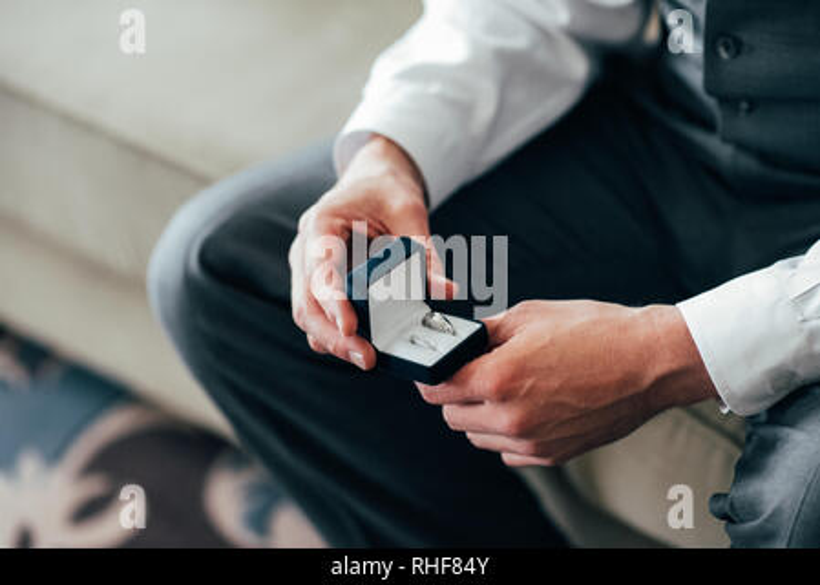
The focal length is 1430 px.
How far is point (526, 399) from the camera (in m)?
0.749
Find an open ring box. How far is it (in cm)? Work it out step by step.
Pixel: (404, 317)
Endpoints: (367, 260), (452, 373)
Size in the image = sqrt((452 - 367)**2 + (373 - 260)**2) = 141 px
Real size ~ 7.3 cm
Distance = focal length * real size / size in the image = 1430 * 7.3 / 141 = 74.0 cm
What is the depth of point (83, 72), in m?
1.076
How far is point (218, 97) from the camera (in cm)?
104.0
